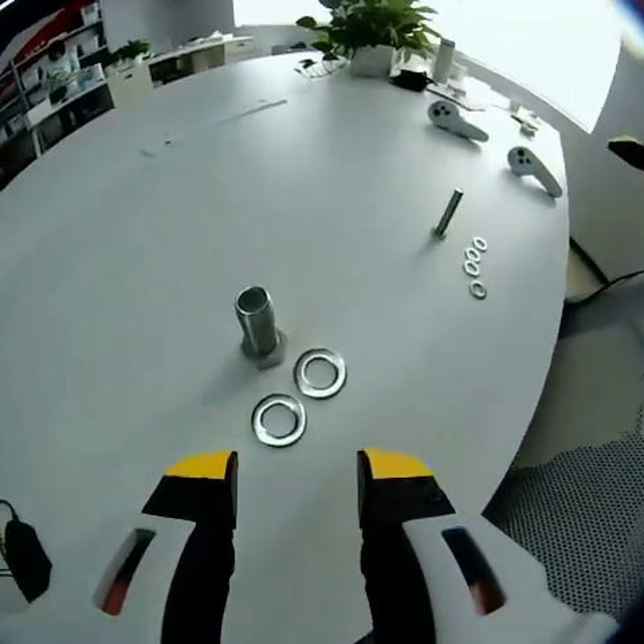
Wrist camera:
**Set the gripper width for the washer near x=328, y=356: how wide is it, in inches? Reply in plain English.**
A grasp on the washer near x=328, y=356 requires a jaw opening of about 1.4 in.

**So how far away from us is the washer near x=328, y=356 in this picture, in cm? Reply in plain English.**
The washer near x=328, y=356 has a depth from the camera of 19.9 cm.

